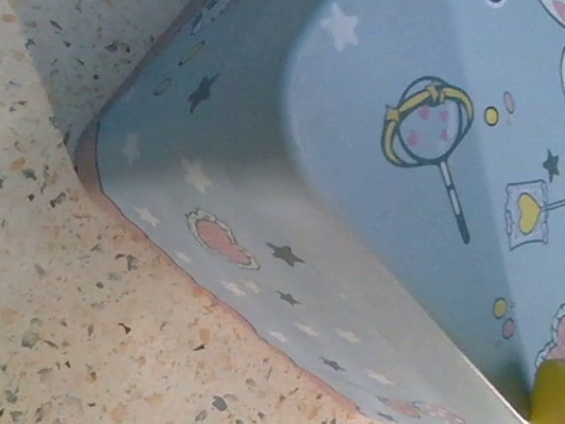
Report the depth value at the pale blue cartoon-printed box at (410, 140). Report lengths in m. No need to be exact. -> 0.08
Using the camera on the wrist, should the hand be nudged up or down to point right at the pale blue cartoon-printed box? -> up
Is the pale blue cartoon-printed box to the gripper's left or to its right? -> right
